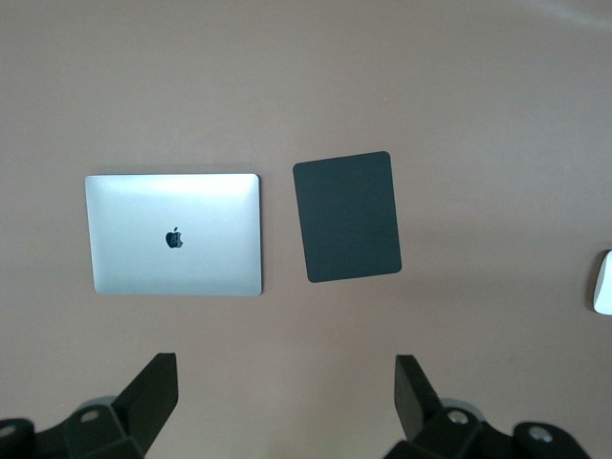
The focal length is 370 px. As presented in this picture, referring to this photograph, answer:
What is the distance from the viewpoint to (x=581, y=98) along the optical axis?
1.954 feet

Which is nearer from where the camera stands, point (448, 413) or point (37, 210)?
point (448, 413)

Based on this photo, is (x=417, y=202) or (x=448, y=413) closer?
(x=448, y=413)

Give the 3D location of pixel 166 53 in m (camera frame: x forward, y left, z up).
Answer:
(0.613, 0.237, 0.301)

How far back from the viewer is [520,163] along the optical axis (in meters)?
0.612

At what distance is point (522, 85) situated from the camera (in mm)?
597

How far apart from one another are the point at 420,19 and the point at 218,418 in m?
0.783

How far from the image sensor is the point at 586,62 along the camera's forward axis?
1.932ft

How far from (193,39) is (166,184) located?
0.243 metres

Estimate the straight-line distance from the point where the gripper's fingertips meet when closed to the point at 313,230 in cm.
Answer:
48.1

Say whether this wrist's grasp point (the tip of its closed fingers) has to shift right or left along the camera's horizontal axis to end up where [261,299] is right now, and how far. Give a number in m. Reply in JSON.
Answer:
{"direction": "left", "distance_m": 0.074}

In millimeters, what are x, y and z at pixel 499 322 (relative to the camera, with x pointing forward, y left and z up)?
(649, -336, -157)

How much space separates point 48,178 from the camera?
2.126 feet

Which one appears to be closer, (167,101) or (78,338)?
(167,101)

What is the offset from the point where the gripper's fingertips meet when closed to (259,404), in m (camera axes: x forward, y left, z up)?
(0.524, 0.082, -0.257)

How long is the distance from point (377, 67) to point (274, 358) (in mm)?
533

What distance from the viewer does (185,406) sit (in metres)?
0.695

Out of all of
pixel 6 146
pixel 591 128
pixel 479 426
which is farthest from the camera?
pixel 6 146

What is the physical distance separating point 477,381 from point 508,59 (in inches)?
21.73

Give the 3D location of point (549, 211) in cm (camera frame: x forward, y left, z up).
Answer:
(62.1, -40.6, 3.7)

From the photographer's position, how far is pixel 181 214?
0.638m

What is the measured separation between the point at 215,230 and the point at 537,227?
0.550m

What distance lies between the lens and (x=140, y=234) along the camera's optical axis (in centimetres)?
64.8

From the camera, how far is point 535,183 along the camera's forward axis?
2.020ft

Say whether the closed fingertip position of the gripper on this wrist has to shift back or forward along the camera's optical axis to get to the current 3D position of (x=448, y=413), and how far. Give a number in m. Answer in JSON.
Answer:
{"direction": "back", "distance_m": 0.058}

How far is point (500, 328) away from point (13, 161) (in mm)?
907

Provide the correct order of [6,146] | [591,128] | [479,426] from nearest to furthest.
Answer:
[479,426]
[591,128]
[6,146]
